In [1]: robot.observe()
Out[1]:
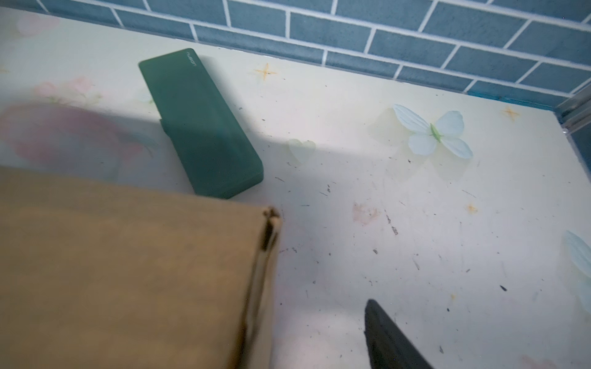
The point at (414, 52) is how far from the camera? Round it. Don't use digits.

Thirteen inches

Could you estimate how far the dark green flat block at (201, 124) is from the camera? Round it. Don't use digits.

Nine inches

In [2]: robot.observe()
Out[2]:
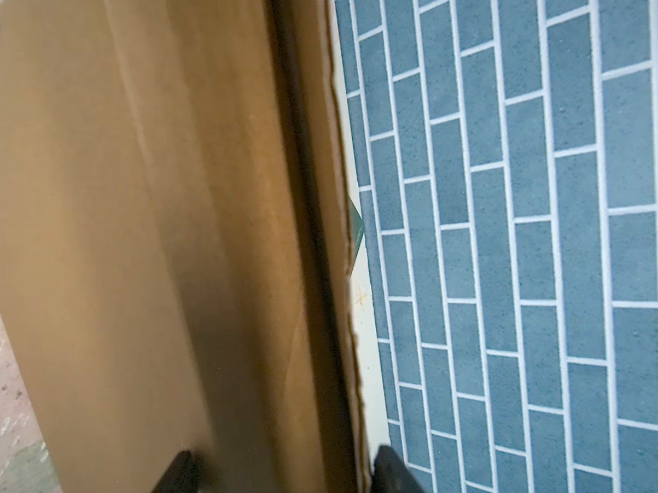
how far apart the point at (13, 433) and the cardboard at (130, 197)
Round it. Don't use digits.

Seven inches

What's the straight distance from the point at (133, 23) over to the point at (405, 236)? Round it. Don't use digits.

Nineteen inches

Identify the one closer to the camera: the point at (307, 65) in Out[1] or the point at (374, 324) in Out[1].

The point at (374, 324) in Out[1]

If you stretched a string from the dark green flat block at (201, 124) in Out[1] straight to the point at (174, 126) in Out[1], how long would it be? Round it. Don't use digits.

One inch

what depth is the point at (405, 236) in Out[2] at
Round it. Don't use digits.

Twenty-one inches

